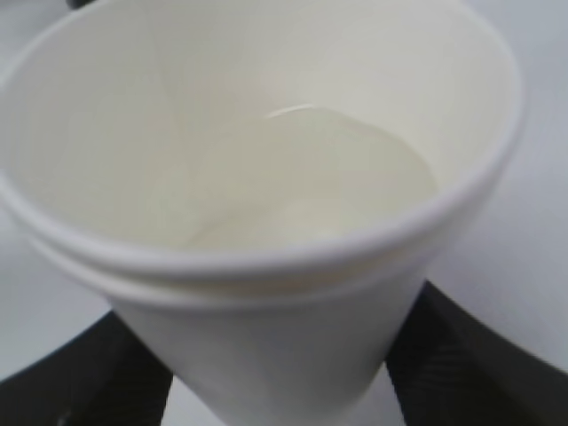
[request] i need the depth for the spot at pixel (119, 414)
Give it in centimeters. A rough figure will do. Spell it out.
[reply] eight centimetres
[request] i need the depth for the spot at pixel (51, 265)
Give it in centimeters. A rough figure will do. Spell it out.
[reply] twenty-one centimetres
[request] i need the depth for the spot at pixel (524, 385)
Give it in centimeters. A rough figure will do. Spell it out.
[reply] seven centimetres
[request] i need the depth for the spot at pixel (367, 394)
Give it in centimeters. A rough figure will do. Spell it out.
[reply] sixteen centimetres
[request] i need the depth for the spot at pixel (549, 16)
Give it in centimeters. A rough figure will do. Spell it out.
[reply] thirty centimetres
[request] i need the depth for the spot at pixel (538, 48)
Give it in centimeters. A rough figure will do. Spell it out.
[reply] twenty-eight centimetres
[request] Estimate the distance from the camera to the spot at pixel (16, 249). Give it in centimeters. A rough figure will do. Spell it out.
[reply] twenty-two centimetres
